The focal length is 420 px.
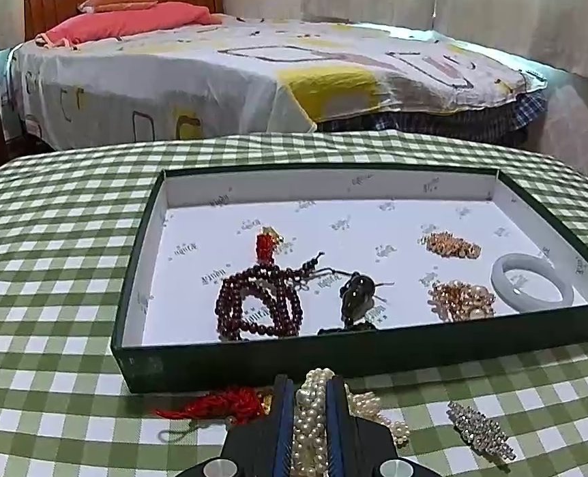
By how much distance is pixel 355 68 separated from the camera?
70.0 centimetres

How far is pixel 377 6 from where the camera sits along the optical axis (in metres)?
1.809

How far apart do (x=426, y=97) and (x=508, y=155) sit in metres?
0.301

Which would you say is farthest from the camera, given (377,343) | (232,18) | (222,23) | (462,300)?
(232,18)

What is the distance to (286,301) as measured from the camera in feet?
0.811

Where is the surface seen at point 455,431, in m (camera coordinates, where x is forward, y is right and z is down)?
(0.184, 0.081, 0.095)

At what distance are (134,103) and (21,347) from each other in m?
0.771

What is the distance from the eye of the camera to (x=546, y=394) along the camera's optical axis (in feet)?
0.658

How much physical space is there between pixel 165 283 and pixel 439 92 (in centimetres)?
84.9

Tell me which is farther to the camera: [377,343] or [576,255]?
[576,255]

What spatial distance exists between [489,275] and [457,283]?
4.9 cm

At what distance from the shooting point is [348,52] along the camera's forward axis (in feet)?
3.091

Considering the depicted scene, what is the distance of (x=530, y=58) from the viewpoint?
55.67 inches

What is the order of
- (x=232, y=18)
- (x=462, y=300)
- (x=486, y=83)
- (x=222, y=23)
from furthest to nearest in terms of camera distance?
(x=232, y=18)
(x=222, y=23)
(x=486, y=83)
(x=462, y=300)

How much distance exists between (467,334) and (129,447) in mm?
183

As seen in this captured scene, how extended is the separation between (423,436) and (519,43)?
176.0cm

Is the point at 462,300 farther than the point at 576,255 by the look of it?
No

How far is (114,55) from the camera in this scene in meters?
0.929

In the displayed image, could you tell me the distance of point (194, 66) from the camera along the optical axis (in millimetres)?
702

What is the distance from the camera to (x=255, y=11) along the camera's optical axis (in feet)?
8.203

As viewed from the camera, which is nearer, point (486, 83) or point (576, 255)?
point (576, 255)

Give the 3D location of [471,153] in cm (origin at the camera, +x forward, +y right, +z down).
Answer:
(60.3, 27.2, -13.7)

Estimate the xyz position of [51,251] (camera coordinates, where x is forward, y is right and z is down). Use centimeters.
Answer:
(30.6, -20.0, 0.6)
